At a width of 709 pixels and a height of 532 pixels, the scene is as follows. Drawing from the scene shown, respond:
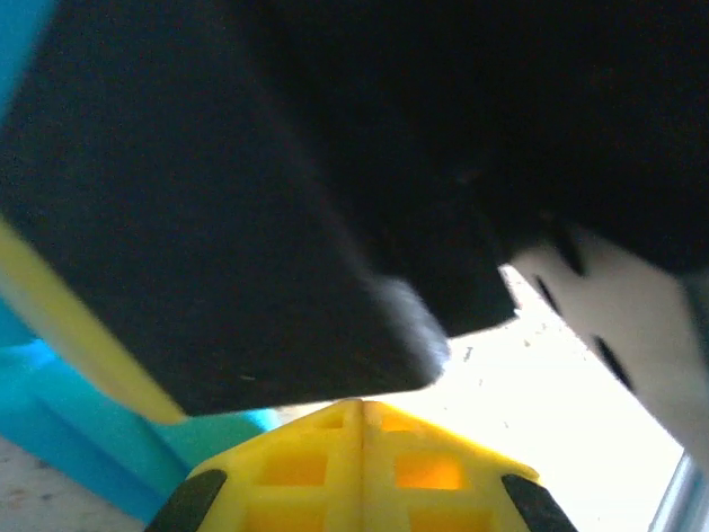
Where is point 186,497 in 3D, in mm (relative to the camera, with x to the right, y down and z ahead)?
(-23, 31, 59)

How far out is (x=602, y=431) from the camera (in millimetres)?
152

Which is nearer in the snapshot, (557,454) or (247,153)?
(247,153)

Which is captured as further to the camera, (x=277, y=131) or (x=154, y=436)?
(x=154, y=436)

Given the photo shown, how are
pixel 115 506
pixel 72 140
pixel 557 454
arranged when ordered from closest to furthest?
pixel 72 140 → pixel 115 506 → pixel 557 454

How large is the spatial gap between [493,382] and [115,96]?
123 millimetres

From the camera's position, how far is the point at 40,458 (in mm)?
78

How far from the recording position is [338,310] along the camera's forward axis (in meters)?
0.049

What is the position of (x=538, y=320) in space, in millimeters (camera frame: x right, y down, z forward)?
(61, 18, 146)

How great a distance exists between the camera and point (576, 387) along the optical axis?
149mm

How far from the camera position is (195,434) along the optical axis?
84mm

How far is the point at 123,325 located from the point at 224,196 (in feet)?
0.066

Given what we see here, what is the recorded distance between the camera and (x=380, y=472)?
0.064 m

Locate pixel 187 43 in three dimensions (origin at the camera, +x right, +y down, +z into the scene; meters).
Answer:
(-0.014, -0.019, 0.038)

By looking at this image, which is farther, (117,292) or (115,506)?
(115,506)

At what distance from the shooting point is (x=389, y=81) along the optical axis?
44 millimetres

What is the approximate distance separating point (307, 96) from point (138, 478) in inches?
3.11

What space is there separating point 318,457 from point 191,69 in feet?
0.195

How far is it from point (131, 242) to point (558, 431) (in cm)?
14.3

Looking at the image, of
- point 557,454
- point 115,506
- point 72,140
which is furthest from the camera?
point 557,454

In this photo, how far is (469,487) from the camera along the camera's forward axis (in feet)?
0.202

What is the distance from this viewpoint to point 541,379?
0.466 ft
